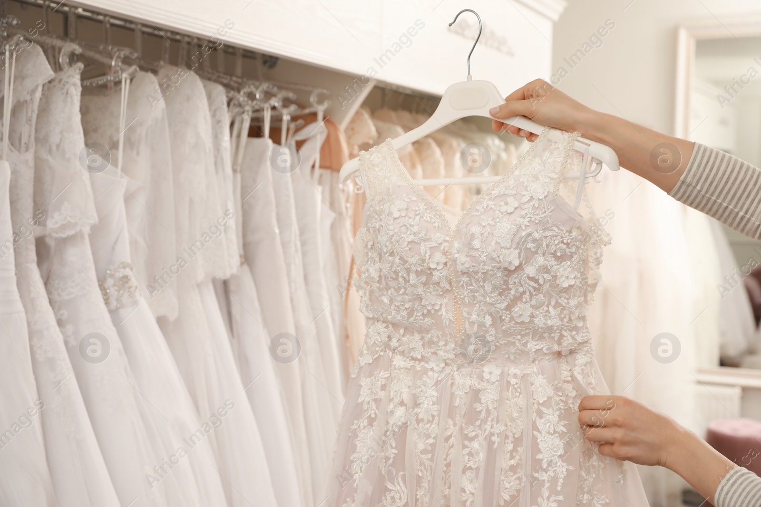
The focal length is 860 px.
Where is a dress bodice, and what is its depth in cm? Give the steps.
Pixel: (475, 264)
Opposite edges: (359, 269), (599, 258)
Size in the image = sqrt((599 - 359)**2 + (269 - 258)**2) = 240 px
Physical size ~ 36.1 cm
Depth = focal length * physical size / size in the image = 860 * 36.1 / 240 = 129.4 cm
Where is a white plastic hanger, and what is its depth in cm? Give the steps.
Pixel: (480, 107)
Opposite edges: (348, 162), (615, 153)
Size in the image = sqrt((615 - 348)**2 + (162 - 153)**2) = 267 px
Physical size ~ 42.0 cm
Depth = focal length * physical size / size in the image = 860 * 42.0 / 267 = 135.3 cm
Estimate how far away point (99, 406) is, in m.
1.445
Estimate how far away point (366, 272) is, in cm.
136.8
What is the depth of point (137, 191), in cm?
160.0
